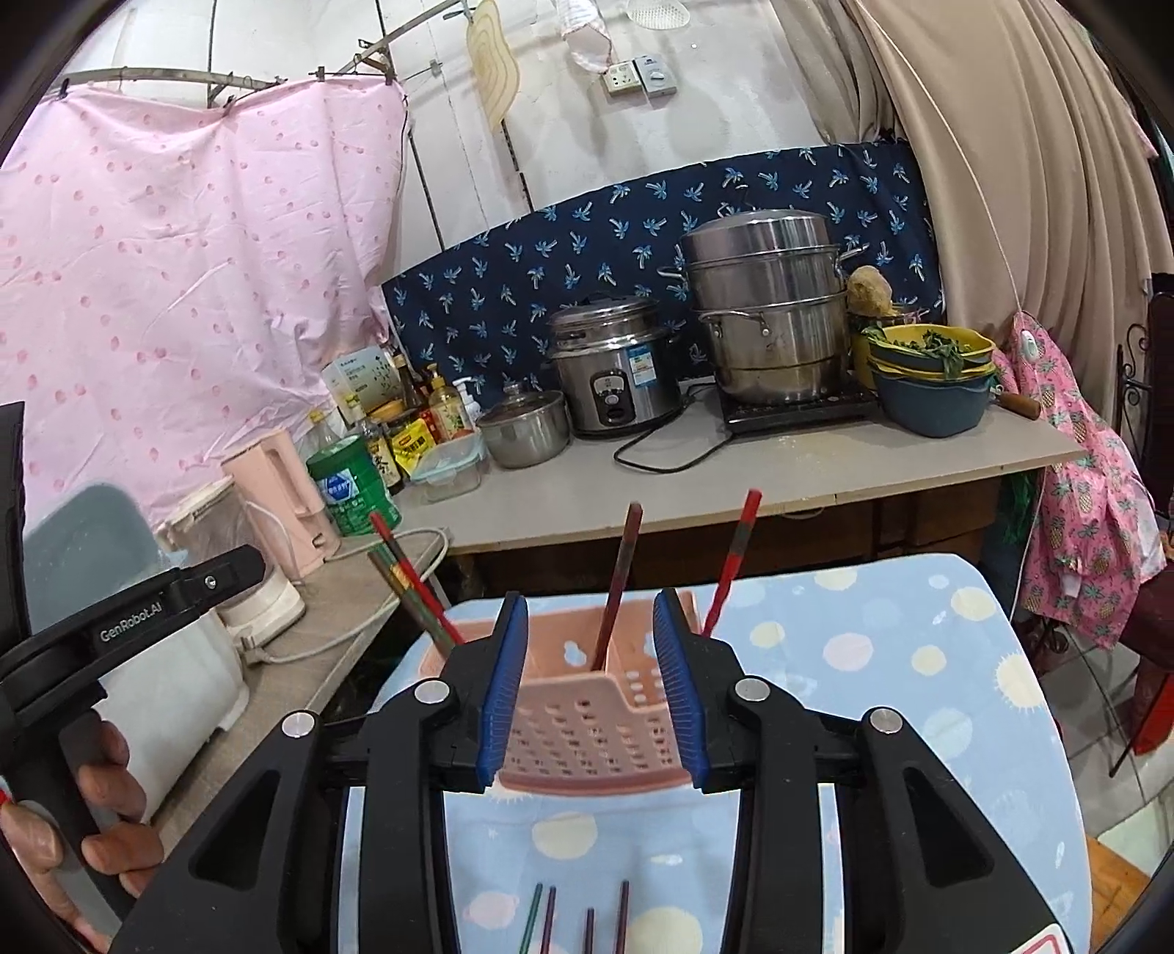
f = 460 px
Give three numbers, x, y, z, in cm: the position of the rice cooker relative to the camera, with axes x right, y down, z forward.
(3.5, -26.4, 80.8)
